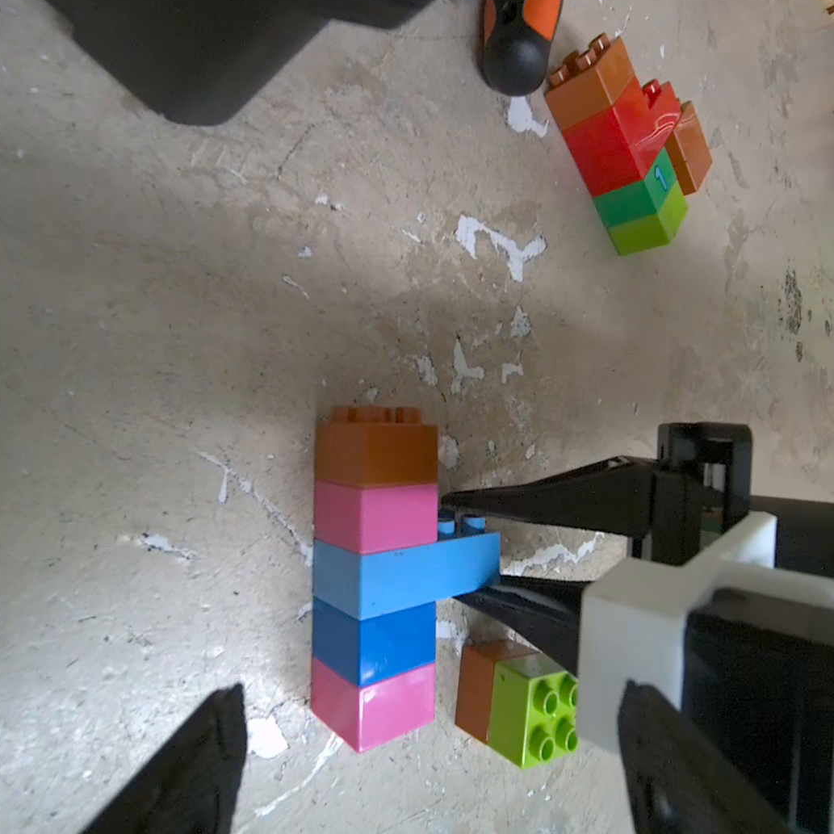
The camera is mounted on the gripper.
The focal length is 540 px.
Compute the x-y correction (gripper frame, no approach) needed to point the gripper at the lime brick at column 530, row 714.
35 millimetres to the right, 106 millimetres down.
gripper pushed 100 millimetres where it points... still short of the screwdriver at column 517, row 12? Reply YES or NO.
YES.
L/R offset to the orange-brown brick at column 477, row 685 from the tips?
16 millimetres to the right.
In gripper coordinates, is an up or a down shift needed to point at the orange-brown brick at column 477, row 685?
Down.
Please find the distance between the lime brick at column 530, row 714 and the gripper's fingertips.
~136 millimetres.
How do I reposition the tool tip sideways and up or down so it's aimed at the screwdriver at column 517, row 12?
33 millimetres to the right, 125 millimetres up.
